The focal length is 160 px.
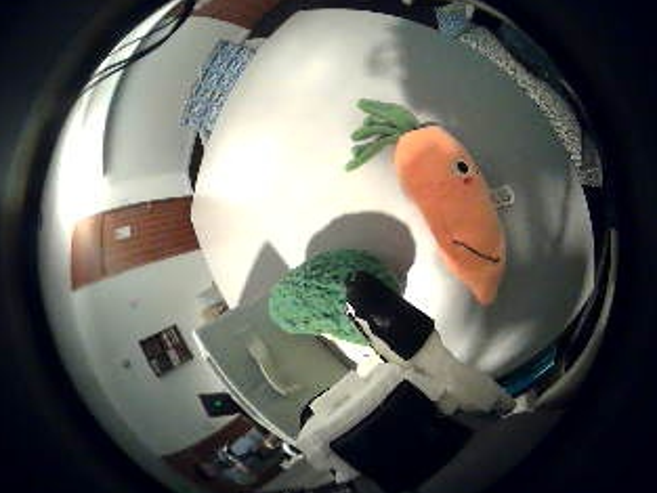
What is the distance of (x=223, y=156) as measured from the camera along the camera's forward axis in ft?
1.023

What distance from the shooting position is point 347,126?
6.22 inches

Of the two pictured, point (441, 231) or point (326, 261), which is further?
point (326, 261)

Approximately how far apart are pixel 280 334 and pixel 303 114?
33.7 centimetres

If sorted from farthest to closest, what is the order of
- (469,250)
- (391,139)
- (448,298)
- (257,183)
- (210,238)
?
1. (210,238)
2. (257,183)
3. (448,298)
4. (391,139)
5. (469,250)

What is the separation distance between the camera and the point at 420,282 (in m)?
0.158

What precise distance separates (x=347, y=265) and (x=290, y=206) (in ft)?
0.485

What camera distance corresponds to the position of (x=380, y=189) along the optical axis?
0.159 meters

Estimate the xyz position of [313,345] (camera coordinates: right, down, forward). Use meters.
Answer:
(-0.025, 0.170, 0.245)

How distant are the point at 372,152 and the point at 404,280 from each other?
0.447ft

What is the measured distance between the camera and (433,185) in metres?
0.092

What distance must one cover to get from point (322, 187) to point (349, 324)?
0.160 metres

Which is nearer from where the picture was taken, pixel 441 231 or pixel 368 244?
pixel 441 231

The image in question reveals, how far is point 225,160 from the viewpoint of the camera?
0.308 metres

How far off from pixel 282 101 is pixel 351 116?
139 mm

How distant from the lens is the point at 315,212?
20.9 centimetres

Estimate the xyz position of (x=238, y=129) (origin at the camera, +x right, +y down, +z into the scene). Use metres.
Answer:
(-0.198, -0.258, 0.263)

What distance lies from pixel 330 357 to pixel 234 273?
320mm

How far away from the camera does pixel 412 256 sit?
0.158 m

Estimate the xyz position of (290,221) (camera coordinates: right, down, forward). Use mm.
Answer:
(-58, -38, 236)

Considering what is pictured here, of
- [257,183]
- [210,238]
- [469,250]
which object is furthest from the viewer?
[210,238]

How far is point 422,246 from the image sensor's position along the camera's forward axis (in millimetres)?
150

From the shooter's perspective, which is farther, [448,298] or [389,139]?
[448,298]
